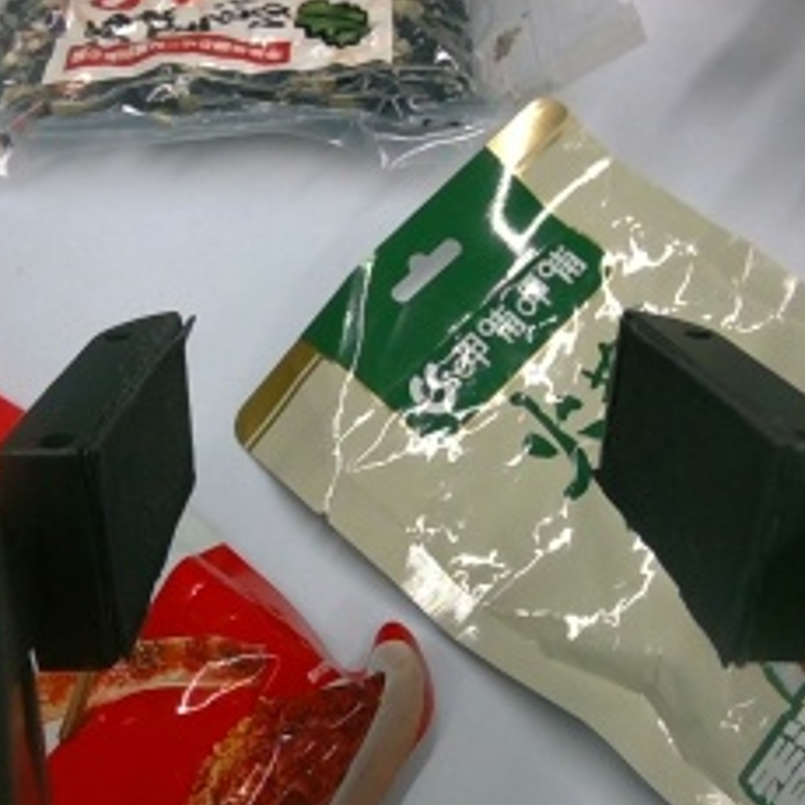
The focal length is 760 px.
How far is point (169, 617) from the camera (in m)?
0.147
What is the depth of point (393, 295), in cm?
19.2
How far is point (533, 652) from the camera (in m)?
0.155
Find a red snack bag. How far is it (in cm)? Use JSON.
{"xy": [232, 733], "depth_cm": 12.9}
